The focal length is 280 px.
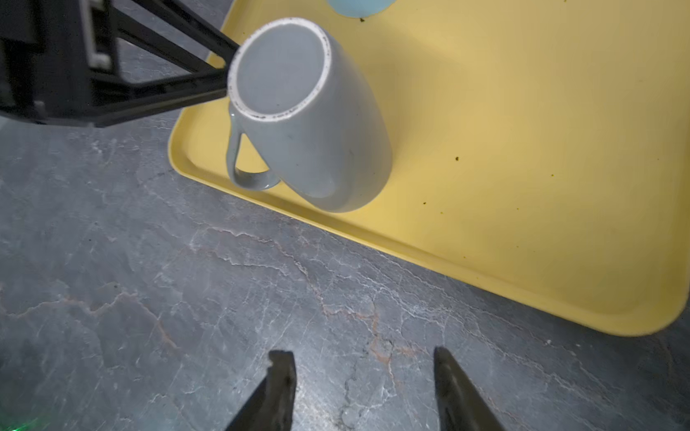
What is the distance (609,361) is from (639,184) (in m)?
0.10

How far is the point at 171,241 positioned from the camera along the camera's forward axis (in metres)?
0.26

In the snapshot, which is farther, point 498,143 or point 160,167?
point 160,167

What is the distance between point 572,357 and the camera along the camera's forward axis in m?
0.16

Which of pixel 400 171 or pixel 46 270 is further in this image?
pixel 46 270

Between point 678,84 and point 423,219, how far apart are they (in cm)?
18.4

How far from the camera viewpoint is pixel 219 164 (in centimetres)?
26.0

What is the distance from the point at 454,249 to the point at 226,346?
186 mm

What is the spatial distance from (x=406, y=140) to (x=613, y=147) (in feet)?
0.44

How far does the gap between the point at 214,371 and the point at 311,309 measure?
0.295 feet

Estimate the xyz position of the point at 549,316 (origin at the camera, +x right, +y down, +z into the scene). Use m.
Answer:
(0.128, 0.059, 0.167)

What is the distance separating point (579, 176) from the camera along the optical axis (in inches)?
6.84

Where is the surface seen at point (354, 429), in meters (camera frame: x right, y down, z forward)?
(0.007, 0.132, 0.189)

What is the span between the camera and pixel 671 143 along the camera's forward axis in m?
0.16

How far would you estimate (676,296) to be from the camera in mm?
140

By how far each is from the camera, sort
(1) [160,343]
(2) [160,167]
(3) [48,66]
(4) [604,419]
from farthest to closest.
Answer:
(2) [160,167] → (1) [160,343] → (4) [604,419] → (3) [48,66]

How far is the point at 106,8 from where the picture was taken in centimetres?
11.8

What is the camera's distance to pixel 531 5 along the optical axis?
204 mm

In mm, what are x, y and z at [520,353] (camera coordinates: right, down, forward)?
(110, 80, 169)

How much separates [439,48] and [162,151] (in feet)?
0.90

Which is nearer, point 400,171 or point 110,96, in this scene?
point 110,96

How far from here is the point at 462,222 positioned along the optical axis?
7.49 inches

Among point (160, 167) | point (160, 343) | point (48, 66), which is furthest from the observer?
point (160, 167)
